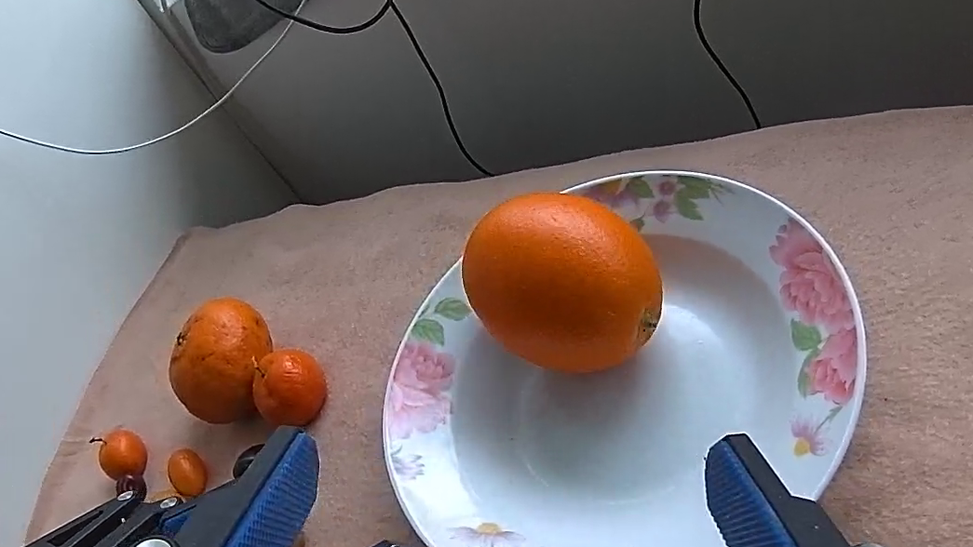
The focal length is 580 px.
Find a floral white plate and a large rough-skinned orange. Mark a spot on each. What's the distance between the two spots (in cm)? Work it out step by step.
Floral white plate: at (558, 493), depth ≈ 19.6 cm
Large rough-skinned orange: at (562, 283), depth ≈ 19.0 cm
Offset across the image ≈ 7.6 cm
Depth offset = 19.6 − 19.0 = 0.6 cm
Total distance = √(offset across the image² + depth offset²) = √(7.6² + 0.6²) = 7.6 cm
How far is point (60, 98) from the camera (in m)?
0.379
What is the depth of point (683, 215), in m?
0.229
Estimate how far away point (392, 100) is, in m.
0.484
